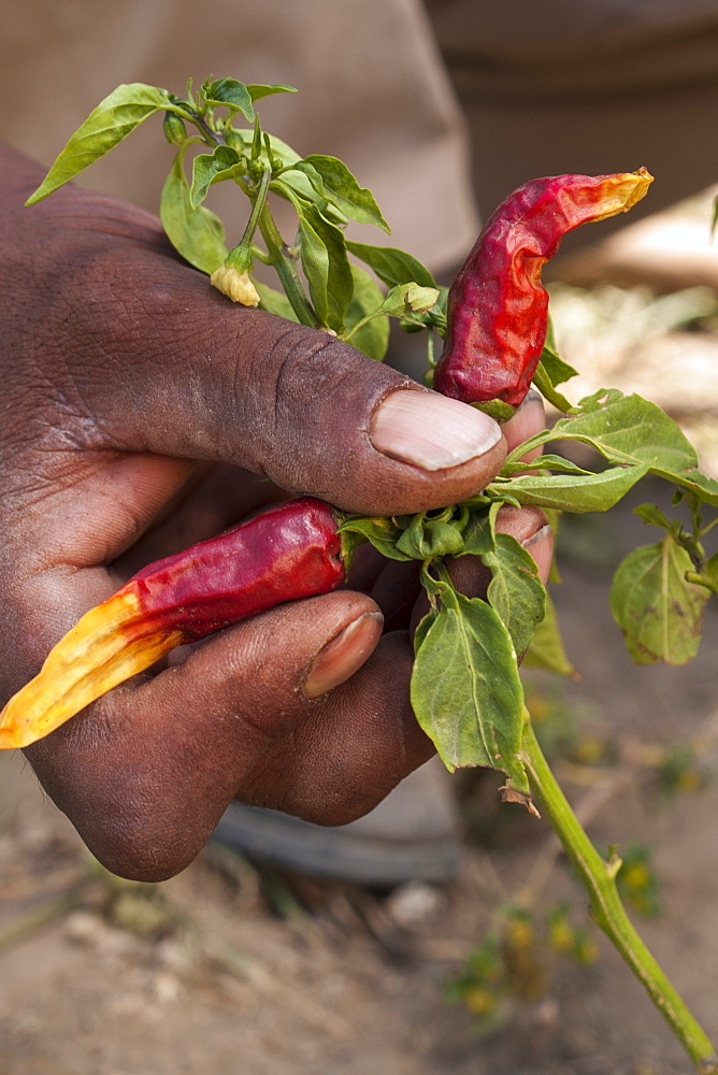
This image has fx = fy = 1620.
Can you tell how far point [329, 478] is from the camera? 205 mm
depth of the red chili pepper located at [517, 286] 210 mm
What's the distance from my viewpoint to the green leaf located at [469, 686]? 205 mm
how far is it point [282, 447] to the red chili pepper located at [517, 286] 37 mm
